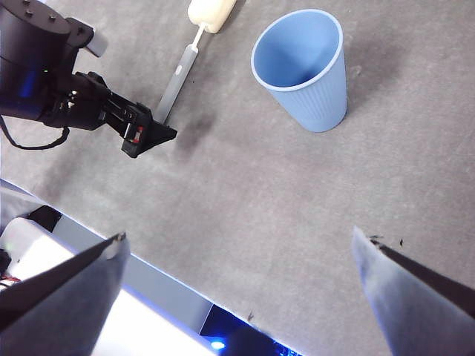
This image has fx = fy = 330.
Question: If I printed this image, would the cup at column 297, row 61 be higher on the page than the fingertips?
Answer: yes

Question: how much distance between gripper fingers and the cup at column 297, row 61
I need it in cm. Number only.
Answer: 27.3

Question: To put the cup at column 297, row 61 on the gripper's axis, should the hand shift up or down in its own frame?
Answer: up

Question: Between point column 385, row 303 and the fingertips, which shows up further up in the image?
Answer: the fingertips

